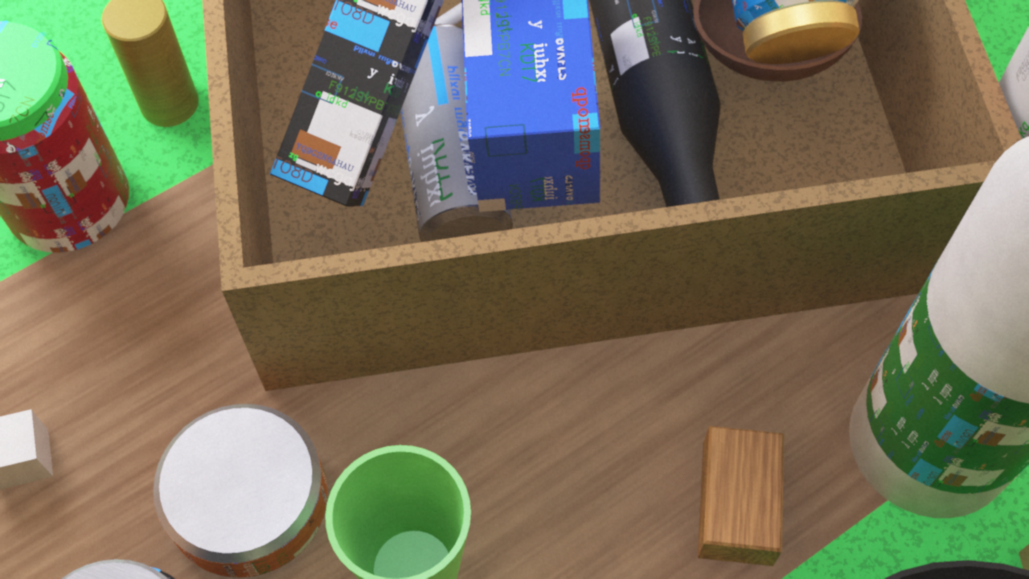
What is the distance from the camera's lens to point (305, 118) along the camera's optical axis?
26.81 inches

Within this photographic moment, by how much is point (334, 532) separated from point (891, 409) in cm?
27.3

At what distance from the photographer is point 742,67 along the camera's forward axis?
0.751 meters

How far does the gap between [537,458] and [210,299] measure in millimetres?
210

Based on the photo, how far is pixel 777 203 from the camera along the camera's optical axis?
0.642m

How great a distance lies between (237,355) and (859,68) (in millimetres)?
419

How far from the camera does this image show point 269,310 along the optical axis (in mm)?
646

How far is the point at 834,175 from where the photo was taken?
78.7cm

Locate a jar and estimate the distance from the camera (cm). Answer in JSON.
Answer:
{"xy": [795, 28], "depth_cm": 70.5}

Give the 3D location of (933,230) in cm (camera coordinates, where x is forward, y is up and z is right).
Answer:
(68.6, 3.1, 21.8)

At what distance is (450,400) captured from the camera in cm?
72.5

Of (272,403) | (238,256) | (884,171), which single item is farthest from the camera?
(884,171)

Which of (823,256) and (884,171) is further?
(884,171)

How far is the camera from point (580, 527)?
691mm

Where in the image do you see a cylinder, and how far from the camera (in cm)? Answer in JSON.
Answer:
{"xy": [151, 59], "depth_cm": 75.2}

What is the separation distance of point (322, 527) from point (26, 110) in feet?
0.852

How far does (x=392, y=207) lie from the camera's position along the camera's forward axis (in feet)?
2.554

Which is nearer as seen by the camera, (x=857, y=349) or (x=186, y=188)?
(x=857, y=349)

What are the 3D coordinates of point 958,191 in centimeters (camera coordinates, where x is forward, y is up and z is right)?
(65.3, 4.8, 22.0)
